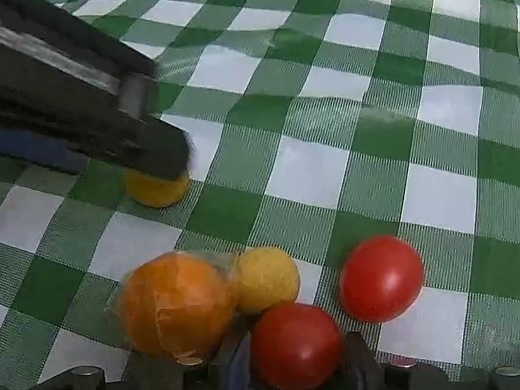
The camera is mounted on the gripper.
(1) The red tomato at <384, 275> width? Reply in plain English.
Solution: About 3 centimetres.
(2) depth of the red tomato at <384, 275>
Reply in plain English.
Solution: That's 17 centimetres.
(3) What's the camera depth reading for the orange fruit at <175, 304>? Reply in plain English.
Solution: The depth is 15 centimetres.
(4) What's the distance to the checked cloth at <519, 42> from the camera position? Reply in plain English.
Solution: Around 28 centimetres.
